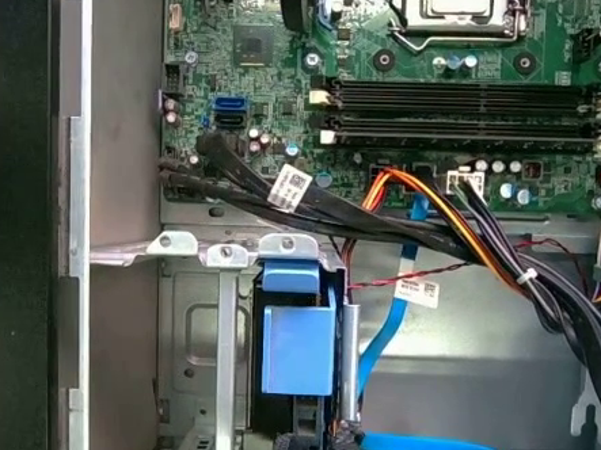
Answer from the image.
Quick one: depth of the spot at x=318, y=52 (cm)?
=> 29.4cm
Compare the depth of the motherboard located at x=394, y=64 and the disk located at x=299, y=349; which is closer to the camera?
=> The disk
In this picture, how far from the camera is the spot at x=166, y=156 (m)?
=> 0.288m
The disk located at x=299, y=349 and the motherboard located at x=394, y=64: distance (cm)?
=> 19.0cm
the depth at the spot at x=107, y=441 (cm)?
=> 22.2cm
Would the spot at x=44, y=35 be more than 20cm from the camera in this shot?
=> No
